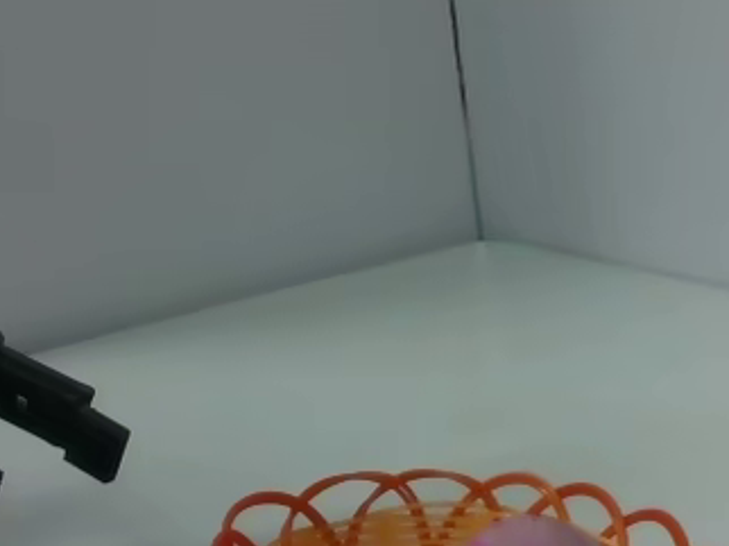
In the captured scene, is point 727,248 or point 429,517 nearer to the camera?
point 429,517

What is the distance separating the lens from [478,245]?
3.124 feet

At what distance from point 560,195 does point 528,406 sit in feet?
0.929

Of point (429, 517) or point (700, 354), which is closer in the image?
point (429, 517)

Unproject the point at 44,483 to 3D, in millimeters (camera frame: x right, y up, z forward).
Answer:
(-143, -94, 607)

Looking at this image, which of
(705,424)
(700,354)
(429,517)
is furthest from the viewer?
(700,354)

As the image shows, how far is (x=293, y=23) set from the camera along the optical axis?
0.888m

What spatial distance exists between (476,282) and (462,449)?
28.5cm

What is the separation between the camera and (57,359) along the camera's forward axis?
81.3 centimetres

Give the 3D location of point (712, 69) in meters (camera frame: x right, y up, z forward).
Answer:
(0.180, 0.105, 0.725)

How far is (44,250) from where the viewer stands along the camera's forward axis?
84.1cm

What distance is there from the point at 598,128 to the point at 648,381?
23.7 centimetres

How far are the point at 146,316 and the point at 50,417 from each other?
16.73 inches

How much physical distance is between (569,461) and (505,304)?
250 mm

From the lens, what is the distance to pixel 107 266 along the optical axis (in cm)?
85.9

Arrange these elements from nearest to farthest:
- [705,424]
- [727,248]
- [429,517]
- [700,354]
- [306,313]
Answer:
[429,517] → [705,424] → [700,354] → [727,248] → [306,313]

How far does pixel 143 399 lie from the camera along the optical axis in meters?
0.710

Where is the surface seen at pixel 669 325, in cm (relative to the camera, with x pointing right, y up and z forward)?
(15.6, -2.7, 70.5)

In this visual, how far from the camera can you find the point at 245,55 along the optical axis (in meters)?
0.878

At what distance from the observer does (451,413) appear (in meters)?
0.620

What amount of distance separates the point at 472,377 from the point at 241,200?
27.6 centimetres

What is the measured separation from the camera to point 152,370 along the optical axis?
76.2 cm

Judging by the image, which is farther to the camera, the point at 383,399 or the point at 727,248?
the point at 727,248
